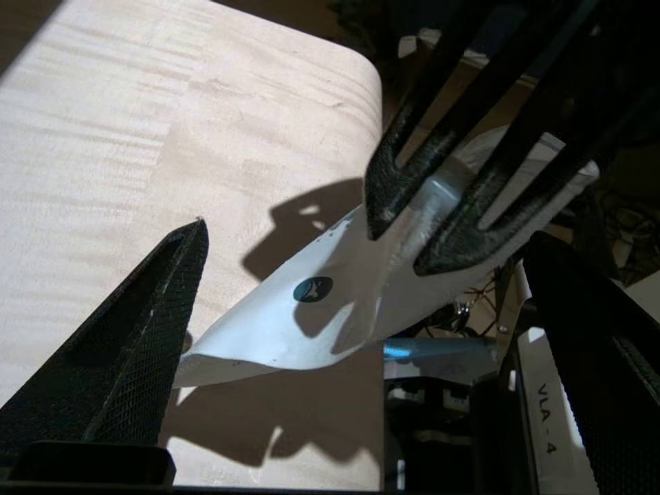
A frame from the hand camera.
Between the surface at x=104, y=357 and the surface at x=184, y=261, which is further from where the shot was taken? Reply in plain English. The surface at x=184, y=261 is the more distant one.
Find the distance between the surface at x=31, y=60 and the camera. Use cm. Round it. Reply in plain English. 23 cm.
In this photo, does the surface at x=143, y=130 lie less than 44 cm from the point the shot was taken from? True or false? true
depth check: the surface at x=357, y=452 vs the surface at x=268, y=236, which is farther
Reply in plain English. The surface at x=268, y=236 is further away.
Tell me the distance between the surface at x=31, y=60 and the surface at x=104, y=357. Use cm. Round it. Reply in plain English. About 22 cm, straight-line.
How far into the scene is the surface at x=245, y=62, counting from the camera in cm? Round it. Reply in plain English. That's 29 cm.
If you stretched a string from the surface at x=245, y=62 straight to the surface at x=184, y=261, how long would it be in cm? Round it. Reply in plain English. Roughly 22 cm in a straight line.
